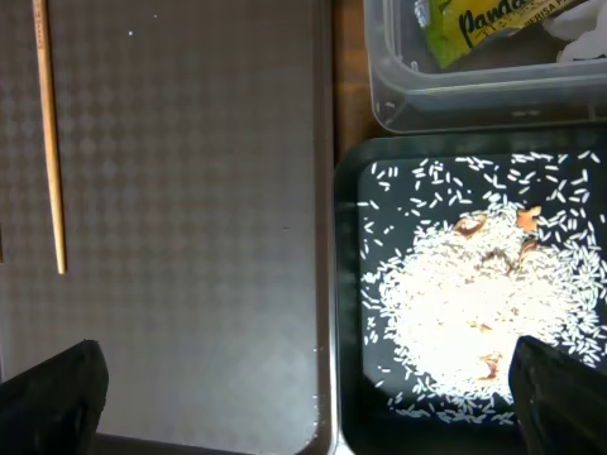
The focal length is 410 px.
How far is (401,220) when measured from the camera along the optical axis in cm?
25.6

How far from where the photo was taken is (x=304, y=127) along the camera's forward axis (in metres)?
0.264

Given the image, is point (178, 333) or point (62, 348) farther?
point (62, 348)

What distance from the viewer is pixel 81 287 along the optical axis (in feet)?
1.033

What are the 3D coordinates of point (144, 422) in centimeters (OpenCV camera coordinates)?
(-12.2, 15.1, 31.4)

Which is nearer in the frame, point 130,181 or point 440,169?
point 440,169

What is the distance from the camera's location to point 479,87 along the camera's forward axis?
0.155 m

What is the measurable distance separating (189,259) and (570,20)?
26.3 cm

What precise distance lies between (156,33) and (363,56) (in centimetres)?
14.5

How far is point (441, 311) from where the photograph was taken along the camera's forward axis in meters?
0.255

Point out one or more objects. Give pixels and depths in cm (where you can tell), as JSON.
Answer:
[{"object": "clear tub", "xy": [430, 103]}, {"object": "green-and-yellow wrapper", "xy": [481, 25], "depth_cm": 22.0}]

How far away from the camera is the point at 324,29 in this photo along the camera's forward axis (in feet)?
0.837

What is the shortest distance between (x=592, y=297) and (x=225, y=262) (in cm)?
22.6

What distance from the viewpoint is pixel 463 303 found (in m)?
0.251

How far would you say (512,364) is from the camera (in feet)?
0.315

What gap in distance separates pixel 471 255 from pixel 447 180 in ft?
0.157

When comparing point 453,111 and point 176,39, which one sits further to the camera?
point 176,39

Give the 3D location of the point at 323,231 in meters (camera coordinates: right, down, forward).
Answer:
(0.013, 0.003, 0.268)
